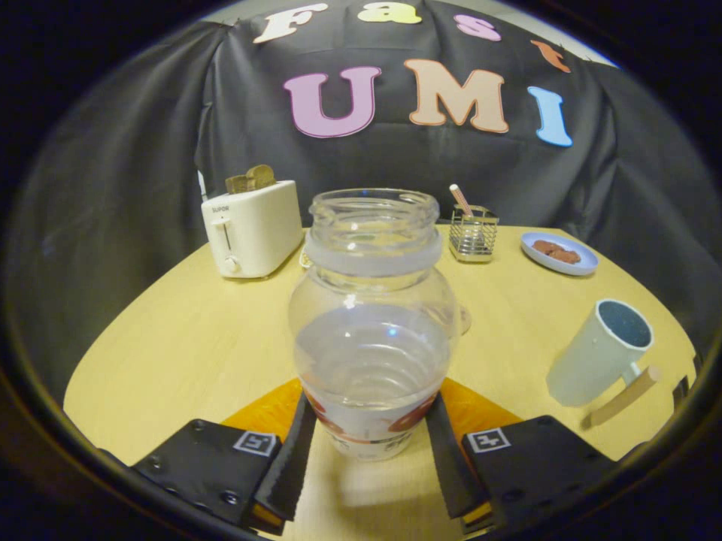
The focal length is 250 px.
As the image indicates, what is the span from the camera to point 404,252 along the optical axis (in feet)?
0.223

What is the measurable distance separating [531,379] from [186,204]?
3.108 ft

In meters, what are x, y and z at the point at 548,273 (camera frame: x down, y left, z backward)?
(0.002, -0.363, -0.379)

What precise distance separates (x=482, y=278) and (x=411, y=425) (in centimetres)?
33.9

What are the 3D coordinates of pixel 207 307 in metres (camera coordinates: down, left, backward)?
(0.062, 0.237, -0.322)

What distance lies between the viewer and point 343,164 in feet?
2.234

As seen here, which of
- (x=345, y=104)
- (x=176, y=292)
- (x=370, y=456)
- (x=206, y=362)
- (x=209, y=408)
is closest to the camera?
(x=370, y=456)

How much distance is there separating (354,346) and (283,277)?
35.1 centimetres

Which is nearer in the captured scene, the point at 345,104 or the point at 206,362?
the point at 206,362

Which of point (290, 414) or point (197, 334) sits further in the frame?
point (197, 334)

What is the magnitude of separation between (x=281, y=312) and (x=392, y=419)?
9.91 inches

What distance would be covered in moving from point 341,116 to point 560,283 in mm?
742

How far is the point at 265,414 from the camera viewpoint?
88 mm

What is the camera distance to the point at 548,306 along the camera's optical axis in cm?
27.6

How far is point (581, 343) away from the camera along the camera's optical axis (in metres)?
0.128

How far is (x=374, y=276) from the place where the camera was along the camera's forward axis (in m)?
0.069

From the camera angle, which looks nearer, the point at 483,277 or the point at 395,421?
the point at 395,421

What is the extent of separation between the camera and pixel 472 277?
1.226 ft

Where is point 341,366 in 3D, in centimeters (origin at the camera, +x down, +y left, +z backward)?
(3.6, 0.7, -7.6)

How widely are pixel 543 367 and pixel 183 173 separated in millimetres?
983

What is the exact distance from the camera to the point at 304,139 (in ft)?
2.093

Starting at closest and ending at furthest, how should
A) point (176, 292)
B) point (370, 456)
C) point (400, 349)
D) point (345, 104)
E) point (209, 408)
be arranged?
point (400, 349) < point (370, 456) < point (209, 408) < point (176, 292) < point (345, 104)

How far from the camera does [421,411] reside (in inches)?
3.49
